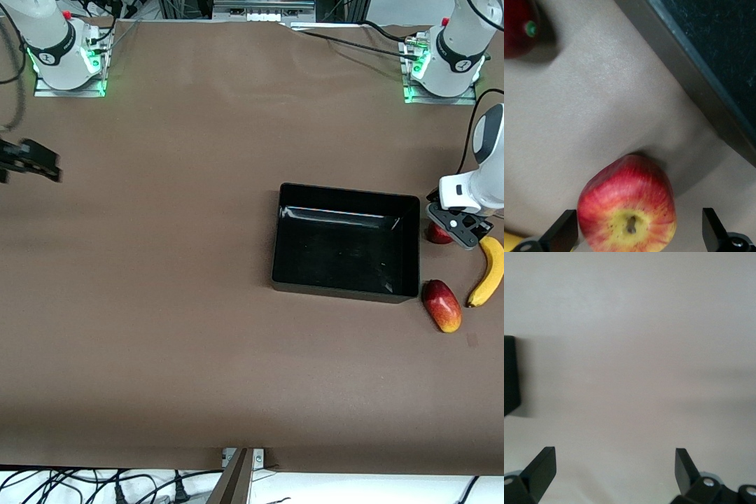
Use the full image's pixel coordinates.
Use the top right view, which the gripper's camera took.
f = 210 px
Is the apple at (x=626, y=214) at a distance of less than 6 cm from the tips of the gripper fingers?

yes

